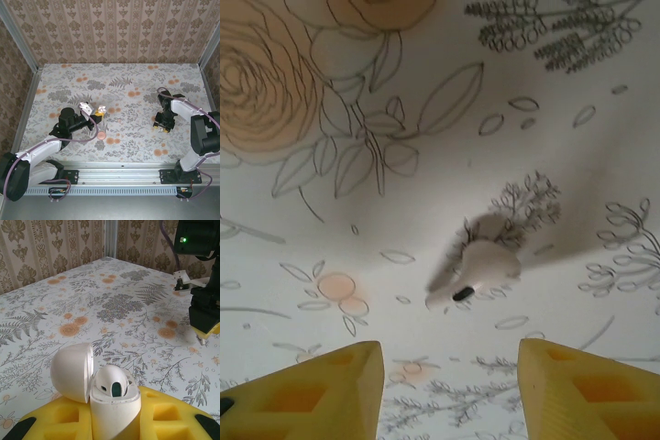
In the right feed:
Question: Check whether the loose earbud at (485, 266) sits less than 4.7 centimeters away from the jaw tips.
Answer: Yep.

